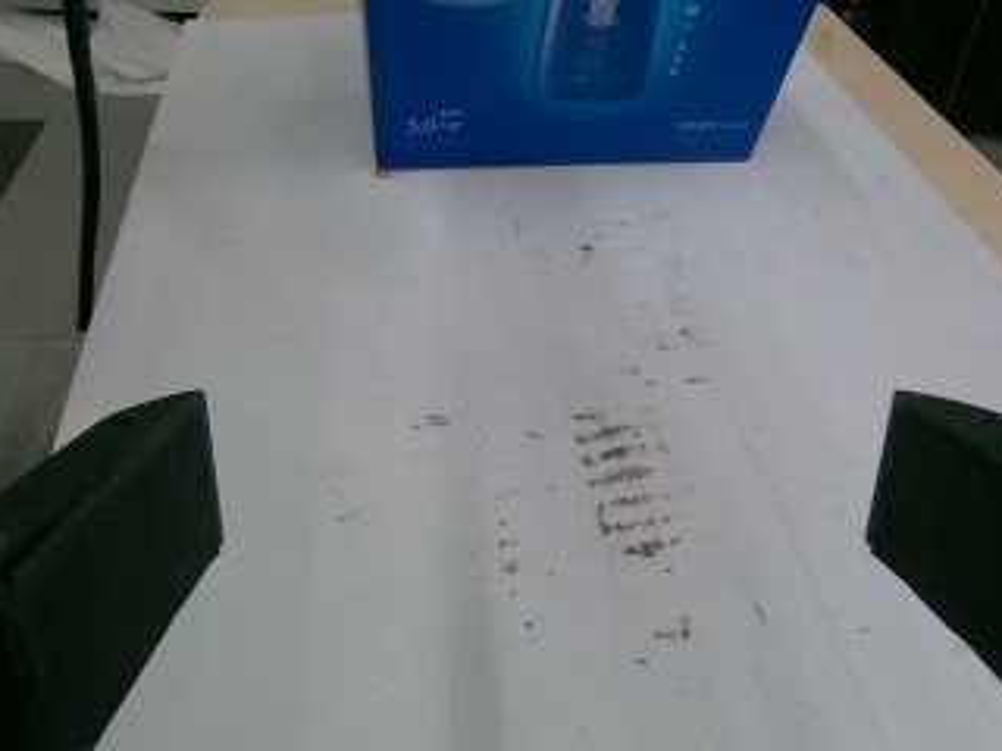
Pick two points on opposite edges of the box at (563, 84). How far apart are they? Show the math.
Actual span ≈ 24.3 cm
Edges: (371, 84), (781, 84)
Span in pixels = 781 - 371 = 410 px
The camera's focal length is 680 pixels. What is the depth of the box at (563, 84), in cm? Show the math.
Depth = focal length × actual span / span in pixels = 680 × 24.3 / 410 = 40.3 cm
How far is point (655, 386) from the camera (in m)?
0.322
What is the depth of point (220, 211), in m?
0.386
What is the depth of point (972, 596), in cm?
7.9
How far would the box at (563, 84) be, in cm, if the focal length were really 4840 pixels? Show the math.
Depth = focal length × actual span / span in pixels = 4840 × 24.3 / 410 = 286.9 cm
